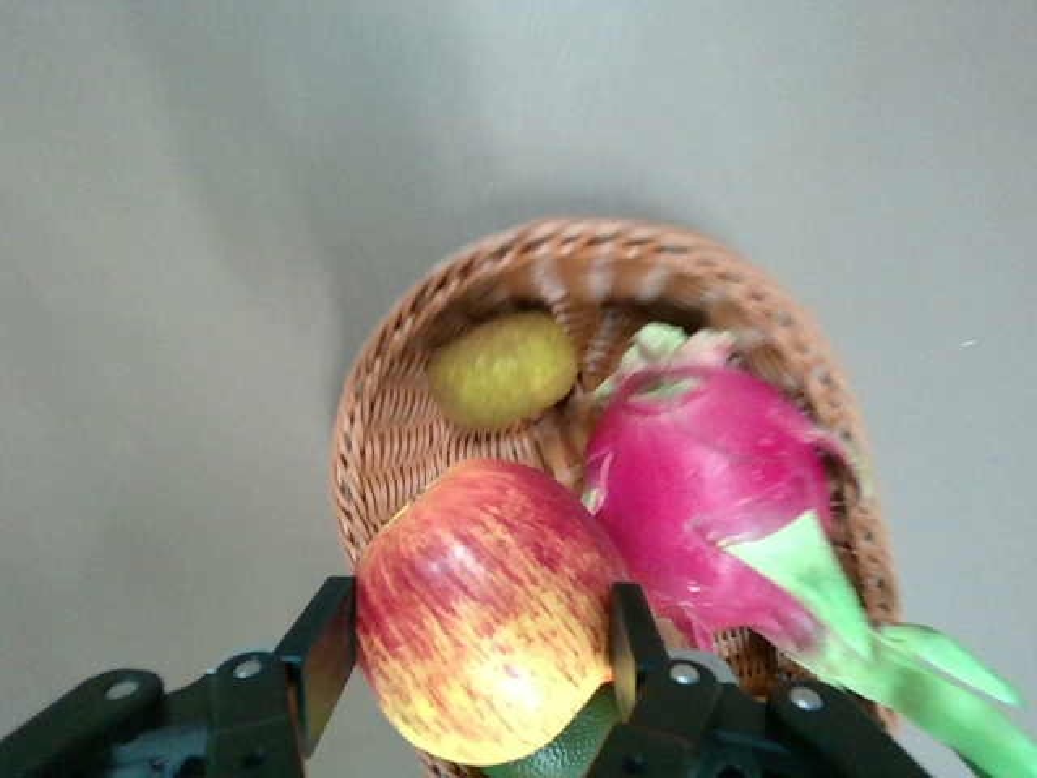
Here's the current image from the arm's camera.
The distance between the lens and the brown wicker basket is 11.4 in.
